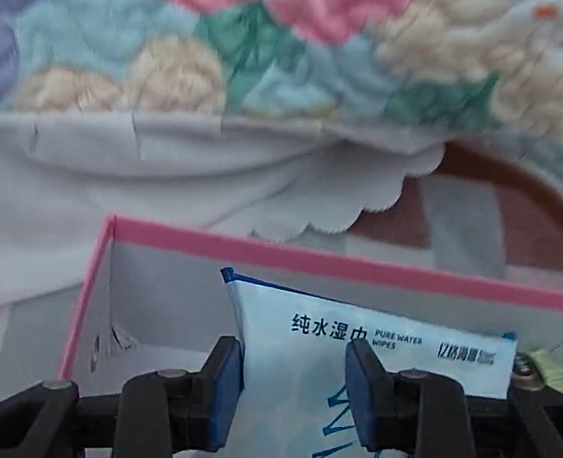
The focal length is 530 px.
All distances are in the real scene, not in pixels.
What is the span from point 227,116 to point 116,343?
0.453ft

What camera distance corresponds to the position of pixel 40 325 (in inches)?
11.02

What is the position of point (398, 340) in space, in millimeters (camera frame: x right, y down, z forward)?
(38, 36, 165)

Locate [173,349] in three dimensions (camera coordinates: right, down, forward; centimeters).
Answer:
(-6.2, 6.9, 29.5)

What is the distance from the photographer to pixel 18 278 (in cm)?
27.5

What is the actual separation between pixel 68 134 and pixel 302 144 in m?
0.130

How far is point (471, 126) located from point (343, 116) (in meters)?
0.067

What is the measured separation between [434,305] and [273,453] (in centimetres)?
13.9

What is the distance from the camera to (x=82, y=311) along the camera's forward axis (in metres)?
0.185

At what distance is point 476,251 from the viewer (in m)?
0.355

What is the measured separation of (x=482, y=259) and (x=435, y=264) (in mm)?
34

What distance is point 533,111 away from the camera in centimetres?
23.3

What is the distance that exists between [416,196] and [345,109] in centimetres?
13.2

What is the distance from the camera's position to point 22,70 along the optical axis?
0.216 metres

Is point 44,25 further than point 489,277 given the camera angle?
No

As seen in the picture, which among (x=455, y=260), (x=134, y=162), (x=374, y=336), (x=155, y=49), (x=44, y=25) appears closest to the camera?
(x=374, y=336)

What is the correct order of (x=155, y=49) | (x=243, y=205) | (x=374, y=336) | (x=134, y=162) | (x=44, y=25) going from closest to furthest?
(x=374, y=336) → (x=44, y=25) → (x=155, y=49) → (x=134, y=162) → (x=243, y=205)

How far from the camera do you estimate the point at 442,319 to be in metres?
0.267

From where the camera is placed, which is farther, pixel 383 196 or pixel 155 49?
pixel 383 196

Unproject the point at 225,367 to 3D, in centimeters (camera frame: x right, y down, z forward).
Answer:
(-1.3, 3.3, 12.3)

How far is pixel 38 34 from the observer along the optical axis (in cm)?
21.2

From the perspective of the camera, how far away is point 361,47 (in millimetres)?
227

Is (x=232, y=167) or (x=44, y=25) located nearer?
(x=44, y=25)
